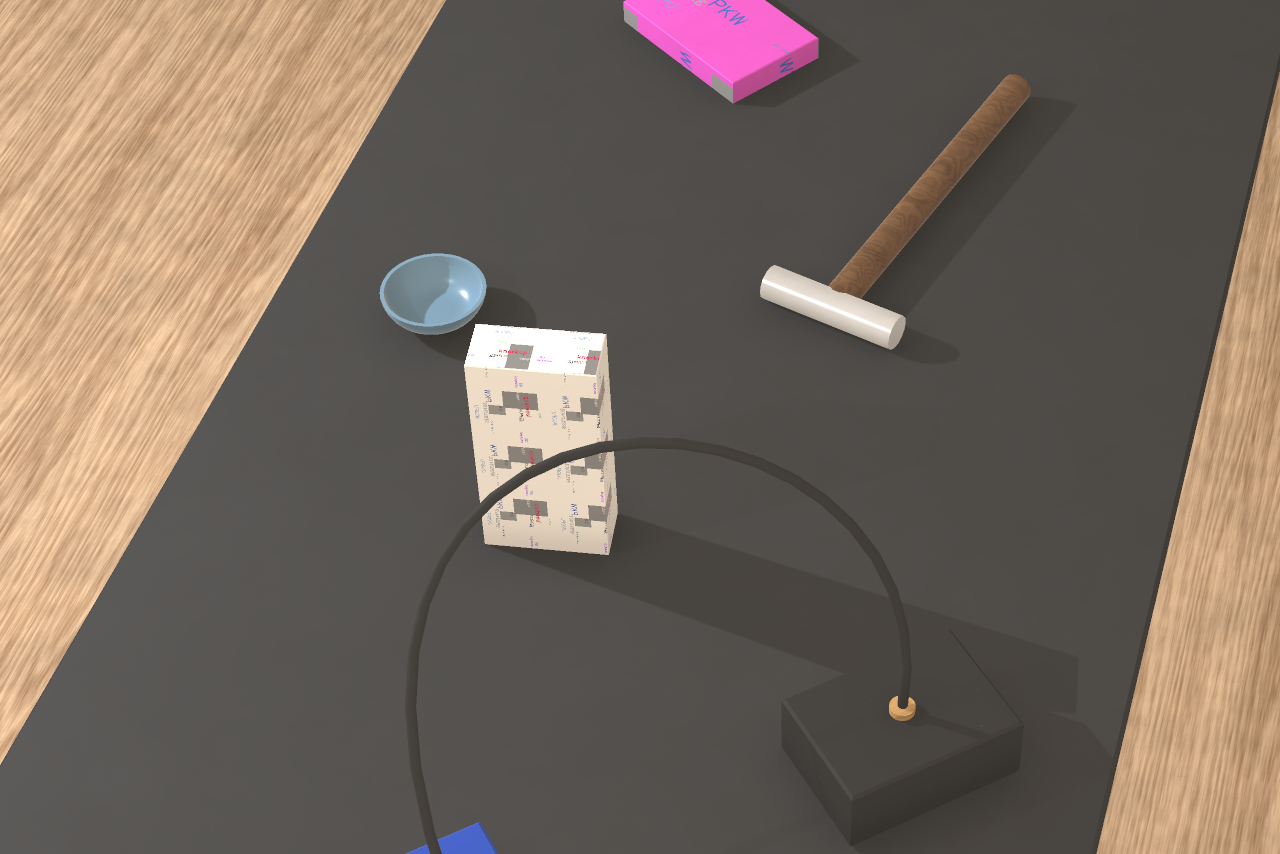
The Euclidean distance from the box at (725, 40) to the bowl at (433, 293) measures 0.36 m.
The camera is separated from the hammer at (895, 232) by 2.08 m.
The z-distance from the camera to the bowl at (433, 293) is 2.08 m.
The distance from the camera to the spot at pixel (390, 276) comes out to 2.06 m.
From where the picture was taken, the box at (725, 40) is about 2.25 m away.
Of the spot at pixel (538, 372) and the spot at pixel (492, 288), the lower depth value goes to the spot at pixel (538, 372).
The estimated depth of the spot at pixel (990, 179) from the camera is 2.15 m.
The direct distance between the spot at pixel (390, 276) and the hammer at (895, 232) works out to 0.39 m.
